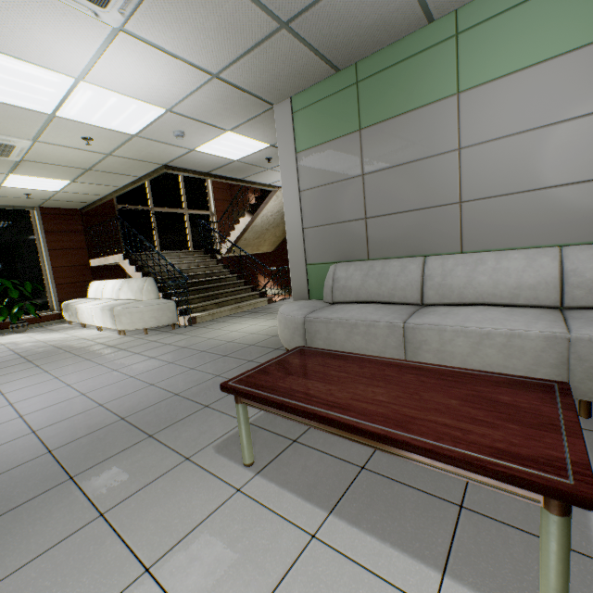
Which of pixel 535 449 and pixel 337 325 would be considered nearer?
pixel 535 449

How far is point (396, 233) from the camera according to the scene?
3346 millimetres

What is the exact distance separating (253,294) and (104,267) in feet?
17.2

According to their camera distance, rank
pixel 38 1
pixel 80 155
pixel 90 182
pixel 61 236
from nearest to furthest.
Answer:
pixel 38 1, pixel 80 155, pixel 90 182, pixel 61 236

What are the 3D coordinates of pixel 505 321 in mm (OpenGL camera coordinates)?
(1539, -188, -2184)

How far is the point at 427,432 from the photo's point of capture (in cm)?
112

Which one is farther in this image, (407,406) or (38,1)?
(38,1)

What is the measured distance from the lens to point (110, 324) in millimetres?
6105

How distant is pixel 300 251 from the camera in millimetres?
4168

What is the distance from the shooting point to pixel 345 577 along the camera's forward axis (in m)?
1.14

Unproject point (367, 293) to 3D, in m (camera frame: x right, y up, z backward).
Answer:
(0.81, 0.04, -3.38)

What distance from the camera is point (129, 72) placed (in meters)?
3.09

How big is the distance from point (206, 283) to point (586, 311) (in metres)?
7.45

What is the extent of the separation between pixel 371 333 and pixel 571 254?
5.55 ft

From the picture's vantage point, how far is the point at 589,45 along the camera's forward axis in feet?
7.34

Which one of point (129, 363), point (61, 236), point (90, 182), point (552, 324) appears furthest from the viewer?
point (61, 236)

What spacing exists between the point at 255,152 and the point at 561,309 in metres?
5.31

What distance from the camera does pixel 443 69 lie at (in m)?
2.82

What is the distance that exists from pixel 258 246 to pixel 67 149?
6893 mm

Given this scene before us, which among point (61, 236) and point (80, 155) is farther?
point (61, 236)

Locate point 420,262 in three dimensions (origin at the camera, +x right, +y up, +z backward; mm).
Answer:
(1291, 353, -3096)

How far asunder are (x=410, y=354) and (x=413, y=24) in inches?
121

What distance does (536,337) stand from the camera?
2.01 metres
